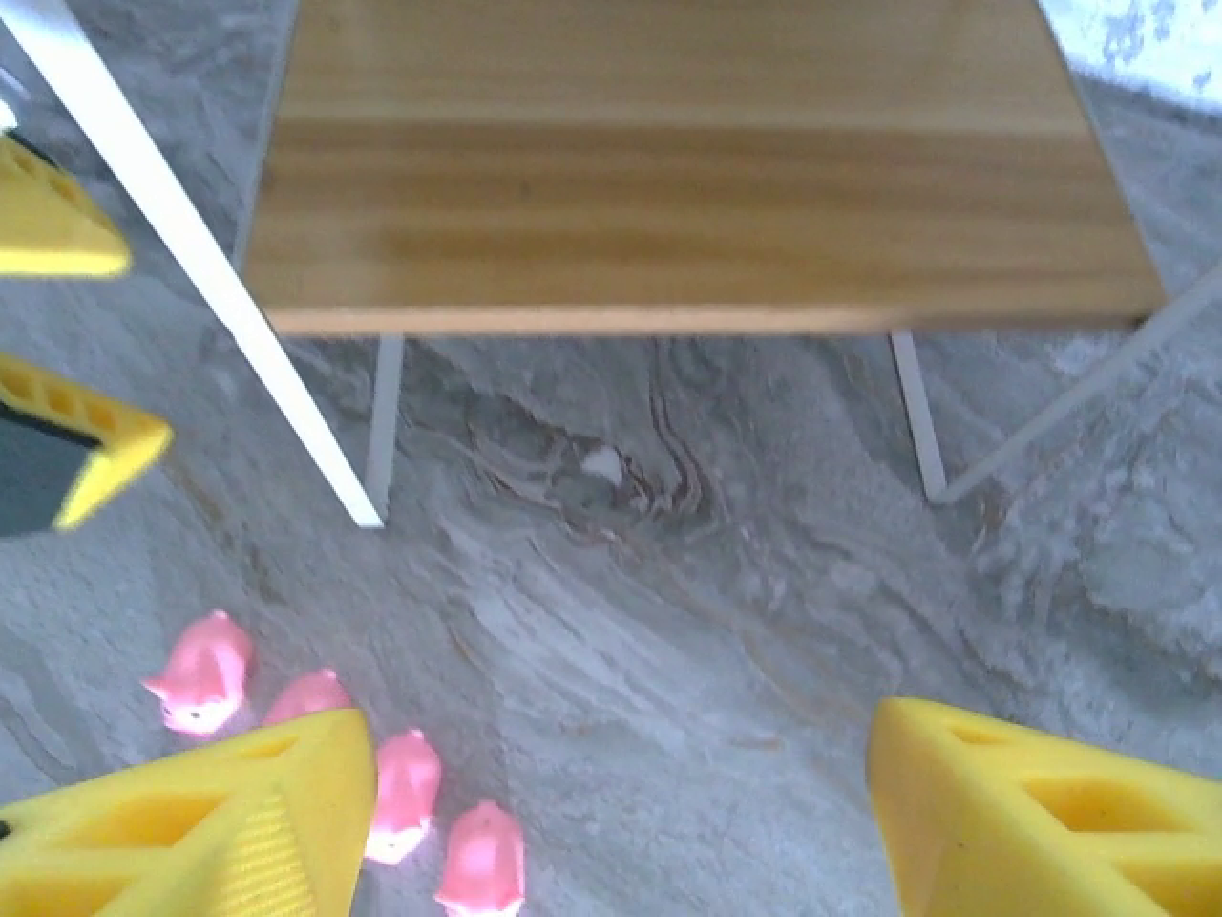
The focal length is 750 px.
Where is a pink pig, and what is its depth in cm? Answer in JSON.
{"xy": [201, 686], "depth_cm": 29.6}
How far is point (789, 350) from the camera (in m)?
0.41
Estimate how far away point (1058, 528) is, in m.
0.38
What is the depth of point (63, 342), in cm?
38.7
